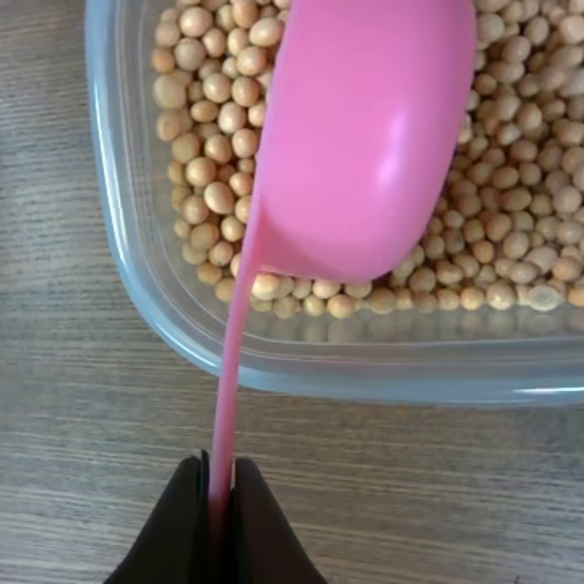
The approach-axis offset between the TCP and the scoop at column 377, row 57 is 2 in.
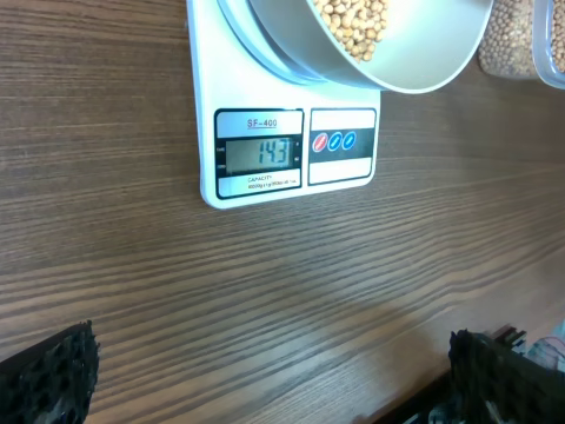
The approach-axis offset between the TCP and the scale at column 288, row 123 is 7 in.
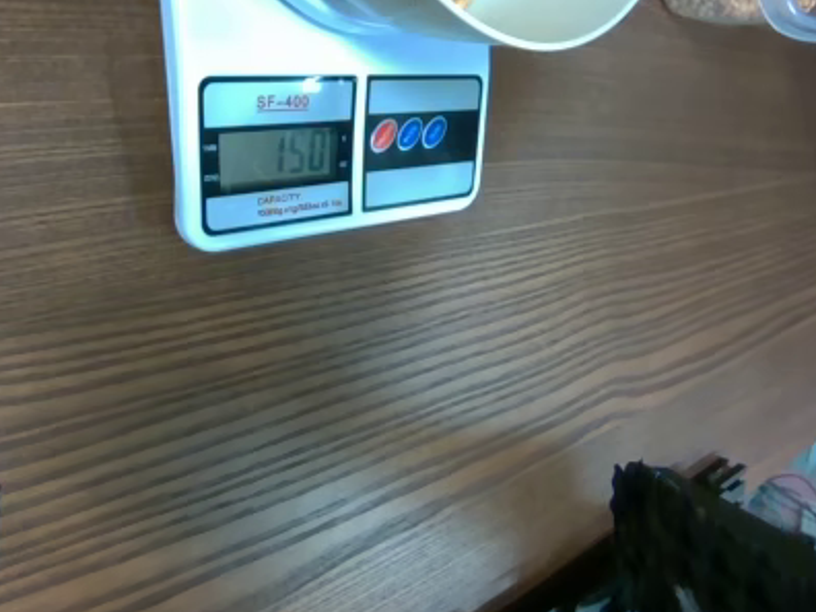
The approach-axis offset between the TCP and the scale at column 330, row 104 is 7 in.
